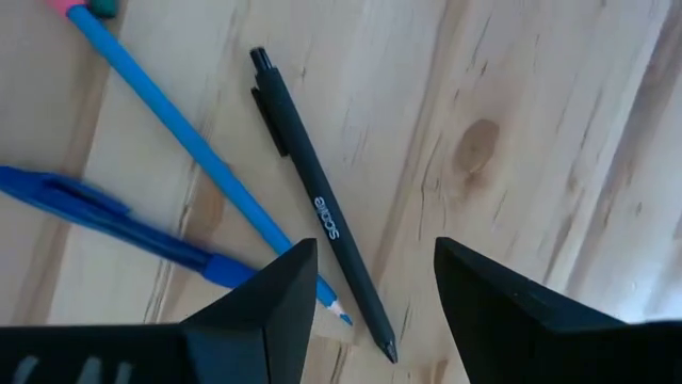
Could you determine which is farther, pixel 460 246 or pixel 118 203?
pixel 118 203

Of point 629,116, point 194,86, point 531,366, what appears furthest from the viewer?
point 629,116

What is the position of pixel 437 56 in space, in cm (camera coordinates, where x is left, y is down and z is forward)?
(-3.8, -5.9, 14.8)

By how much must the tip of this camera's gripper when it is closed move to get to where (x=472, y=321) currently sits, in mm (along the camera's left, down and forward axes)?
(-19, 12, -28)

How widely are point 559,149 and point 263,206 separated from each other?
0.448ft

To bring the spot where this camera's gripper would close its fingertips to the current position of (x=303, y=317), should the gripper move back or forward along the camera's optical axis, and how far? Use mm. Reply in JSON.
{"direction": "back", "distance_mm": 26}

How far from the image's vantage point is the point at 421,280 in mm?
158

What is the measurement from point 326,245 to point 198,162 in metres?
0.063

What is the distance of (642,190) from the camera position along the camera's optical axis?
16.5 centimetres

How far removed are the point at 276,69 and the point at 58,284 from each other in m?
0.127

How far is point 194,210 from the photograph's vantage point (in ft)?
0.474

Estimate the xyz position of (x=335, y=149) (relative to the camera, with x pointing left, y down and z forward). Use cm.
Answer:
(0.5, -1.9, 14.8)

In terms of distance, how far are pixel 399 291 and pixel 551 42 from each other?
0.429ft

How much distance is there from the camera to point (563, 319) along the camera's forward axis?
59 mm

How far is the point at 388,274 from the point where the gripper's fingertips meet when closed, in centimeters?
5.1

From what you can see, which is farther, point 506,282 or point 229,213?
point 229,213

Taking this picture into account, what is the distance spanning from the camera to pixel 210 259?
14.3 centimetres

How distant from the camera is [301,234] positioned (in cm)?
15.0

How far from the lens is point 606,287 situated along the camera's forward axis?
16.9 cm

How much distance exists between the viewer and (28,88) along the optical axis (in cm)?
13.3

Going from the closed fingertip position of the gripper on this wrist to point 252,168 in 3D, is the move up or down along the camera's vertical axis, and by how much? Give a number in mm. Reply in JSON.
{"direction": "up", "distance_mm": 29}

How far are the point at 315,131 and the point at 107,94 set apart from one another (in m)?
0.084

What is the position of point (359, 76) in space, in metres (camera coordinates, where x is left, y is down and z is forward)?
(-0.005, -0.049, 0.146)

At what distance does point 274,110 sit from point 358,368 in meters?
0.122

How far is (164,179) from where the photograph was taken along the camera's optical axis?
0.465ft

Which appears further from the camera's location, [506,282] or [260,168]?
[260,168]

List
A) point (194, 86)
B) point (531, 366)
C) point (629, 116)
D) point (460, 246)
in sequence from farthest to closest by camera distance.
point (629, 116)
point (194, 86)
point (460, 246)
point (531, 366)
